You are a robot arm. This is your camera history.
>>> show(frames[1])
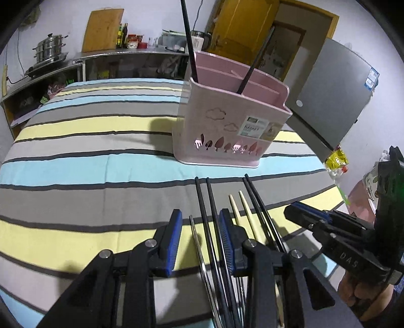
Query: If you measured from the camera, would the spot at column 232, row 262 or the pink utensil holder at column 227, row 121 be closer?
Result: The spot at column 232, row 262.
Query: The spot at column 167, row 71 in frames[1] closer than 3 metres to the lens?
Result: Yes.
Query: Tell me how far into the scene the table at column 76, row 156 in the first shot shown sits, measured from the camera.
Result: 0.163 metres.
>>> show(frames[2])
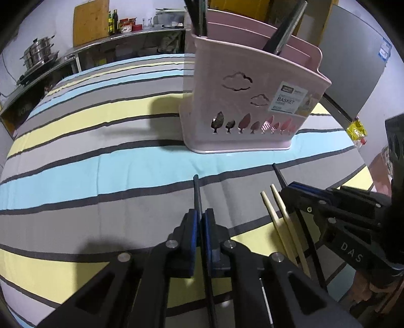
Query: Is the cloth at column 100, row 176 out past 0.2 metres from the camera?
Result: No.
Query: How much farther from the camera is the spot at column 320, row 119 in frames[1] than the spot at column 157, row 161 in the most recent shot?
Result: 0.685 metres.
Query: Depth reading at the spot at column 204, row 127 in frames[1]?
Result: 0.179 metres.
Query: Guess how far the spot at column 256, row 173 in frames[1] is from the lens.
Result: 0.240 metres.
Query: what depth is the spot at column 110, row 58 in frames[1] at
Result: 0.908 metres.
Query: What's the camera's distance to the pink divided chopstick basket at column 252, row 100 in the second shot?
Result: 0.116 metres.
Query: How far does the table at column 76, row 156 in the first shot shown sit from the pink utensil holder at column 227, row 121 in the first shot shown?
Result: 0.207 metres.
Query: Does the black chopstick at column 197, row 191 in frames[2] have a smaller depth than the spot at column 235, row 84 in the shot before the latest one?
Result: Yes.
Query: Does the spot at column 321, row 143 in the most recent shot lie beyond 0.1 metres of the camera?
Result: Yes.
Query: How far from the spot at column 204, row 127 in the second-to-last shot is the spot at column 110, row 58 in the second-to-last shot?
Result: 1.430 metres.
